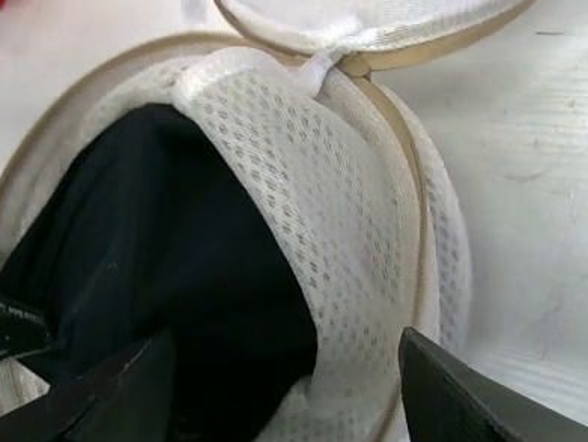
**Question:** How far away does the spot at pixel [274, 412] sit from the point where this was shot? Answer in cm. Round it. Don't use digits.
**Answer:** sixteen centimetres

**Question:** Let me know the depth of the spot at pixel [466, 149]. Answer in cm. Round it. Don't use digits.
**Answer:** twenty-five centimetres

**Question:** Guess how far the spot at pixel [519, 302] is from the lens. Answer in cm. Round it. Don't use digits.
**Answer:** twenty-four centimetres

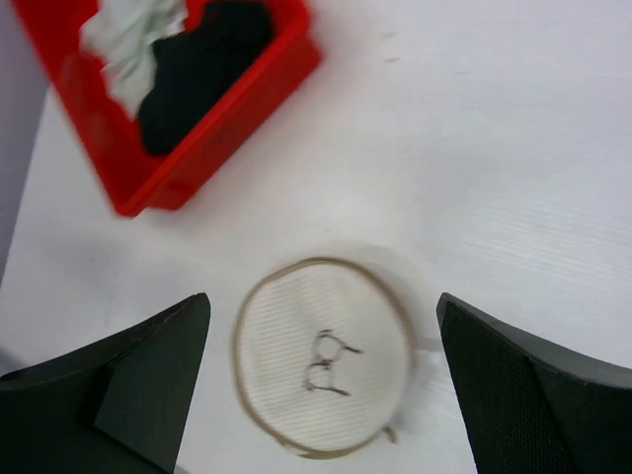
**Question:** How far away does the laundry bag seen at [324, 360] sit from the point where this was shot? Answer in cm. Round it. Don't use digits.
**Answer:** thirty-two centimetres

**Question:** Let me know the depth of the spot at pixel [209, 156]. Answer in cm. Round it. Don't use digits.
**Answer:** forty-two centimetres

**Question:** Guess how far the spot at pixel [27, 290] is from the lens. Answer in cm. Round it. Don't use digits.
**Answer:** sixty centimetres

